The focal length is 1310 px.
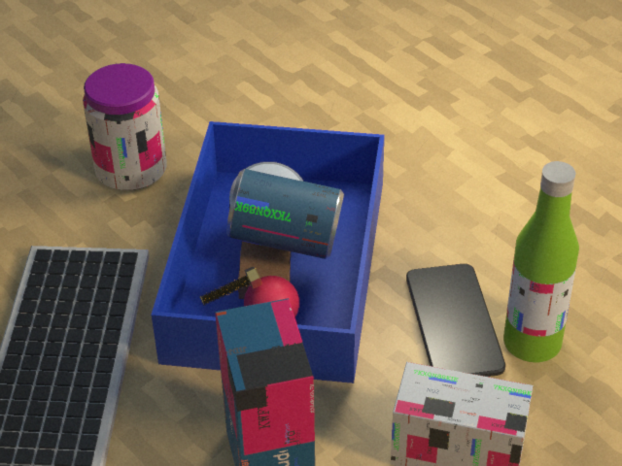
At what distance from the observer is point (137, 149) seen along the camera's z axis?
1478 millimetres

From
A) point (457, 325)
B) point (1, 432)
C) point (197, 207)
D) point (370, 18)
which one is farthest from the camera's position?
point (370, 18)

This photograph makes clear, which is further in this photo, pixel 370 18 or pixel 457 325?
pixel 370 18

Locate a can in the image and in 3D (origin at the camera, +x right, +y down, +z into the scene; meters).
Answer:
(284, 214), at (-0.027, -0.019, 1.323)

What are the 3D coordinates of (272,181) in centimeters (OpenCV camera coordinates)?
(-3.9, -5.3, 133.8)

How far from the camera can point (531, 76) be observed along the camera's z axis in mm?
1668

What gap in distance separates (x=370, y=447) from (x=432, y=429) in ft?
0.299

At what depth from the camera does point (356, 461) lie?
124.4 cm

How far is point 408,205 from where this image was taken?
1499mm

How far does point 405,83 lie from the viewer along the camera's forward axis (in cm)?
166.1

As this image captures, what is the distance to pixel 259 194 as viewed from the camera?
1.326m

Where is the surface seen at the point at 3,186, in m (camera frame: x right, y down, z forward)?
(-0.359, -0.054, 1.531)

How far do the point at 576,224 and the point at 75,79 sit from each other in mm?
661

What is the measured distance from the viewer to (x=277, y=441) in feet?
3.758

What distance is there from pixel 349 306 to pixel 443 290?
0.334 ft

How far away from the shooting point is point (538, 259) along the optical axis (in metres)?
1.232

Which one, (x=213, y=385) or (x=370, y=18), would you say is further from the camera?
(x=370, y=18)

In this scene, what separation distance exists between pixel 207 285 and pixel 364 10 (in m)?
0.548

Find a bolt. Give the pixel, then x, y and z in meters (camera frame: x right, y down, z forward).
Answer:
(235, 285), at (-0.076, 0.053, 1.321)
